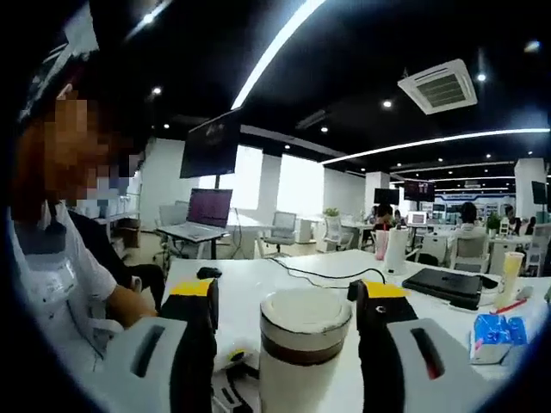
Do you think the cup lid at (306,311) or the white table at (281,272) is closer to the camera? The cup lid is closest.
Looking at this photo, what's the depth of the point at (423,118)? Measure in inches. The point at (423,118) sits about 93.8in away.
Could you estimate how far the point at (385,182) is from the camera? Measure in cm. About 578.1cm from the camera.
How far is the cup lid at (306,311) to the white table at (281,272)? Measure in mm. I get 682mm.
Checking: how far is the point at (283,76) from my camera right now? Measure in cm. It's about 227.3cm away.
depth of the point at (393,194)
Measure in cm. 343.6cm from the camera.
